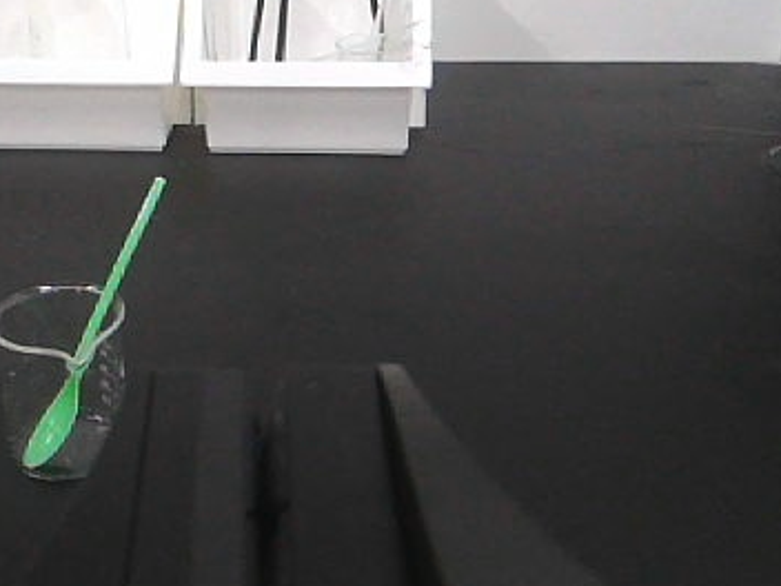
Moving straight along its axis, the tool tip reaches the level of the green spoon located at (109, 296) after 26.4 centimeters.
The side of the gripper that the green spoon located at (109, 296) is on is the left.
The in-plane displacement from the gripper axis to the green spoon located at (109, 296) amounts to 5.5 centimeters to the left and 12.5 centimeters down.
